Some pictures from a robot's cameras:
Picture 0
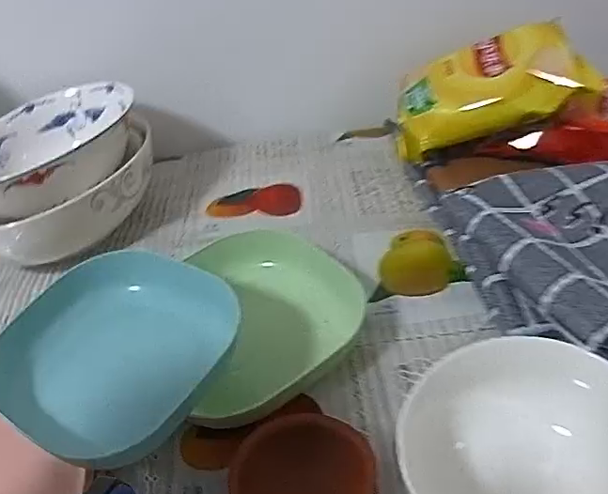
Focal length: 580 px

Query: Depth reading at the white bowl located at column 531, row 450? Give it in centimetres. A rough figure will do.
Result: 27
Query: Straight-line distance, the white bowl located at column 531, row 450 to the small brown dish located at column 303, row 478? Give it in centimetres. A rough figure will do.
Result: 12
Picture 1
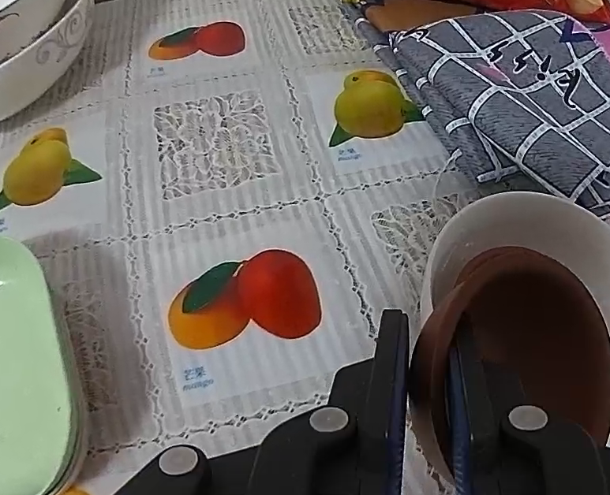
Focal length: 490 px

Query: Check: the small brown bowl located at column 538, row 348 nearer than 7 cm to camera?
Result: no
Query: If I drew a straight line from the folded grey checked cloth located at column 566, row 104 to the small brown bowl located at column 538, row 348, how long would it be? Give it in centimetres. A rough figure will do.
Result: 26
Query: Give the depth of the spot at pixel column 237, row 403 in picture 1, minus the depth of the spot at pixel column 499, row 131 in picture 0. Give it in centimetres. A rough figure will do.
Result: -23
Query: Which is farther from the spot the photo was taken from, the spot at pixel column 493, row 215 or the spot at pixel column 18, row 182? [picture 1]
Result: spot at pixel column 18, row 182
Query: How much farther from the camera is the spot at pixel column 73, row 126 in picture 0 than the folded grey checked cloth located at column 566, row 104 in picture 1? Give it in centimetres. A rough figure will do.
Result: 24
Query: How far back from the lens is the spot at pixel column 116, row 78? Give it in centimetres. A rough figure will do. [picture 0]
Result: 55
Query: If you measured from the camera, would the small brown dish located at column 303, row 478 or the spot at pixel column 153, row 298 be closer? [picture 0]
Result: small brown dish located at column 303, row 478
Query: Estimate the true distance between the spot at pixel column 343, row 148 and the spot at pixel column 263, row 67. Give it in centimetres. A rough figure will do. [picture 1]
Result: 10
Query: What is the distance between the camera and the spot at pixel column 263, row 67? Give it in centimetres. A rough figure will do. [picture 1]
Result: 36
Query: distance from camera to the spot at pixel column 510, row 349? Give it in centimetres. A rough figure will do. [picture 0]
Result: 27
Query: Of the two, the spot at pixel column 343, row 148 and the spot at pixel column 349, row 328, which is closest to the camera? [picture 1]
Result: spot at pixel column 349, row 328
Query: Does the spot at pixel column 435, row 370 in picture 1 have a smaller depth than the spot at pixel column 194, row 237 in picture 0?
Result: yes
